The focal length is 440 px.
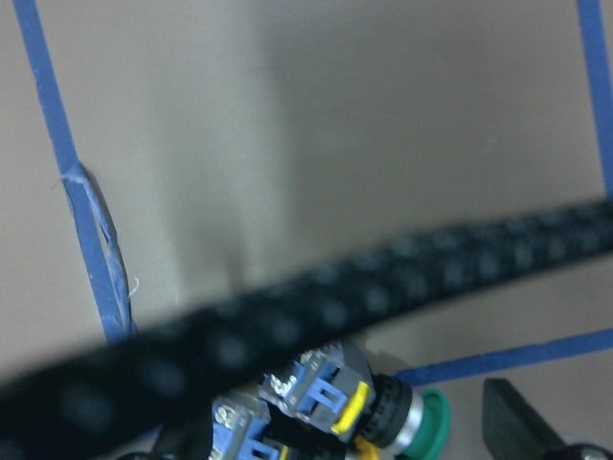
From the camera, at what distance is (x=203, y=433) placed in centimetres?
13.5

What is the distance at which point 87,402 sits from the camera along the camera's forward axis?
0.525ft

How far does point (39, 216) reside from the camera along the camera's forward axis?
208mm

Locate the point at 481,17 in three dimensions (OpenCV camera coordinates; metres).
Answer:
(0.075, -0.094, 0.194)

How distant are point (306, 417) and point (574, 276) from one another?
0.459ft

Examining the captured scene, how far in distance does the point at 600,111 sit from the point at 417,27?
0.297ft

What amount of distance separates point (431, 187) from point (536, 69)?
6.9 cm

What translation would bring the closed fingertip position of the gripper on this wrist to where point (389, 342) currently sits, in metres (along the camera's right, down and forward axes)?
(0.026, -0.004, 0.055)

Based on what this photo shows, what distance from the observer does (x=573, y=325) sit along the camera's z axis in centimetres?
21.1

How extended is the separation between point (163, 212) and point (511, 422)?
162mm

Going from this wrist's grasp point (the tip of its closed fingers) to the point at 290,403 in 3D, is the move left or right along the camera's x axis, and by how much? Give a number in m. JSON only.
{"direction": "left", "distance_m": 0.020}

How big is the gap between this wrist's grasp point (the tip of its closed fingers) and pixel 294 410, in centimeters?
3.7

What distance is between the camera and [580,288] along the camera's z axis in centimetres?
20.9

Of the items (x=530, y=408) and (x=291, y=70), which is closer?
(x=530, y=408)

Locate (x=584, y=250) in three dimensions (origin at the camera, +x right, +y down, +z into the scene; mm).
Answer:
(129, 9, 207)

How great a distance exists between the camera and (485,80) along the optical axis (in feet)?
0.65

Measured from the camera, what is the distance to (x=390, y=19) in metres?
0.20

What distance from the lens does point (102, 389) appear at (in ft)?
0.54

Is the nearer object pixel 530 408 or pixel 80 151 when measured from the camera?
pixel 530 408

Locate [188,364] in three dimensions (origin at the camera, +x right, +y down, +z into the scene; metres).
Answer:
(-0.050, 0.054, 0.182)

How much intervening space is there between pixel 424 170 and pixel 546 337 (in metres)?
0.10

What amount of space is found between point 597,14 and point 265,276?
0.19 m

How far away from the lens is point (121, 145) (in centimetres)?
20.4

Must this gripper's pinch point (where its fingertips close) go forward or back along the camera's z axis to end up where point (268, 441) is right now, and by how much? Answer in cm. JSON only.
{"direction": "forward", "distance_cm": 2.6}
